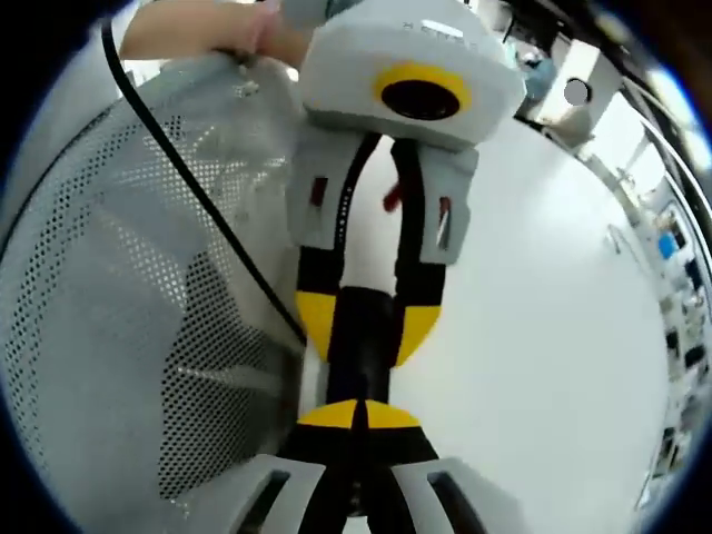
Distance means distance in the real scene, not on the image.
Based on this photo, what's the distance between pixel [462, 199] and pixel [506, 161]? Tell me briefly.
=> Best guess: 32.1 cm.
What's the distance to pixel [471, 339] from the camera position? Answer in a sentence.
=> The depth is 15.7 cm.
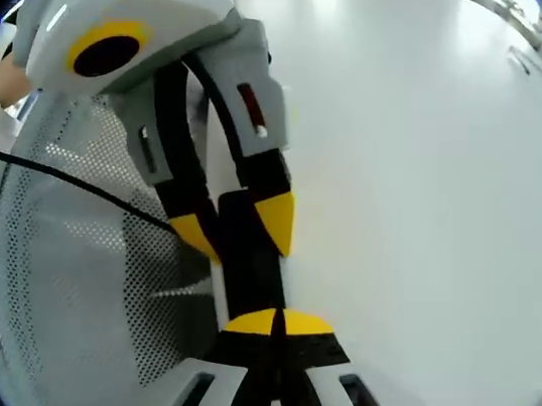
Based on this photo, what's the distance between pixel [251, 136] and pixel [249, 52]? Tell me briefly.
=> Best guess: 3.8 cm.
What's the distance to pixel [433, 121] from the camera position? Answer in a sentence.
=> The depth is 13.6 cm.
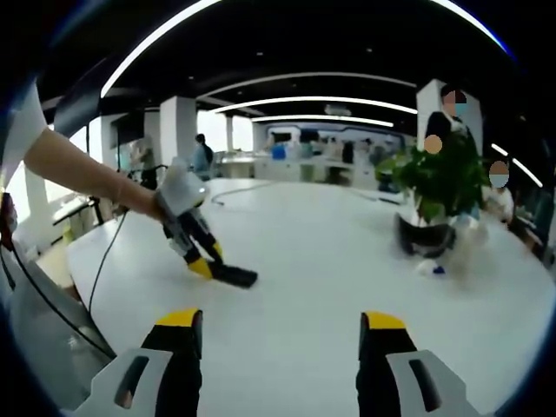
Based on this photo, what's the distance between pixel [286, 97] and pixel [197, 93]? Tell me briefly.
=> Best guess: 223.5 cm.
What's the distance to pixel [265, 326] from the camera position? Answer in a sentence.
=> The depth is 22.8 cm.
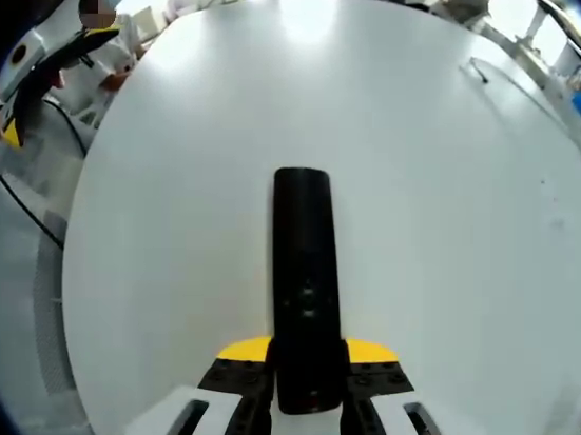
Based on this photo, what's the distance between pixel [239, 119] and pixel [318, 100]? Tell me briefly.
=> Best guess: 7.4 cm.
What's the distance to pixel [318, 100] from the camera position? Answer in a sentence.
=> The depth is 18.7 cm.
